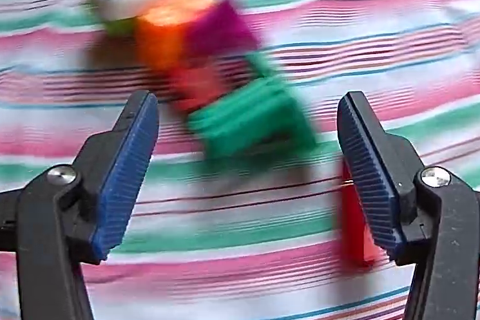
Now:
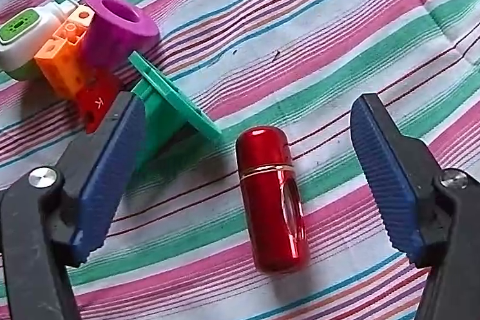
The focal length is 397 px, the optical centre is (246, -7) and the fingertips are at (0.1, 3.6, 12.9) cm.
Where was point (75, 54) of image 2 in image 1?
[186, 30]
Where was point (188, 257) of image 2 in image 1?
[256, 248]
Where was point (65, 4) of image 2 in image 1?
out of view
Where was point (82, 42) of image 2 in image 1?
[197, 23]
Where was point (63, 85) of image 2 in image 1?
[157, 53]
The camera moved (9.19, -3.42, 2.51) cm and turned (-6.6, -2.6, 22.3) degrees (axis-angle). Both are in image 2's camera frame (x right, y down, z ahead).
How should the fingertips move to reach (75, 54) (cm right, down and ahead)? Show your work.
In image 1: (186, 30)
Lens distortion: too large to triangulate
Estimated depth ~ 24.4 cm
Right of the camera ~ -11.4 cm
Down from the camera ~ 4.0 cm
From the fingertips = (right, down, depth) - fingertips = (-11.4, 4.0, 24.4) - (0.1, 3.6, 12.9) = (-11.5, 0.4, 11.5) cm
Between the fingers? no
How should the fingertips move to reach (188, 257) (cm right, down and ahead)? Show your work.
In image 1: (256, 248)
Lens distortion: too large to triangulate
Estimated depth ~ 17.0 cm
Right of the camera ~ -3.0 cm
Down from the camera ~ 13.6 cm
From the fingertips = (right, down, depth) - fingertips = (-3.0, 13.6, 17.0) - (0.1, 3.6, 12.9) = (-3.1, 10.0, 4.1) cm
Between the fingers? no
